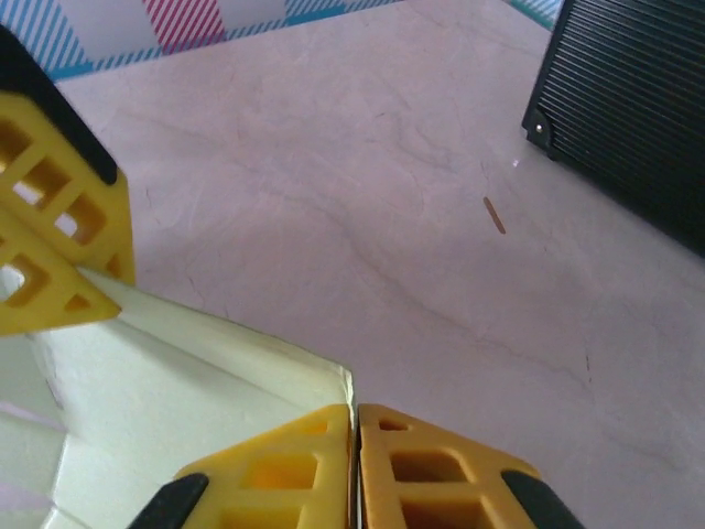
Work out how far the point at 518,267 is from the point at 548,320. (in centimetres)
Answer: My estimate is 4.6 centimetres.
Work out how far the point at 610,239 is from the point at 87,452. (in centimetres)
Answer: My estimate is 36.9 centimetres.
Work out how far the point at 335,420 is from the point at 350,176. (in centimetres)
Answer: My estimate is 31.7 centimetres.
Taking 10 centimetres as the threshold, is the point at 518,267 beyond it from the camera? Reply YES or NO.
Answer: YES.
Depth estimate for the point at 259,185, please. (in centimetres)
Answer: 37.7 centimetres, roughly.
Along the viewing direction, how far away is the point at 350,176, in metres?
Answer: 0.380 metres or so.
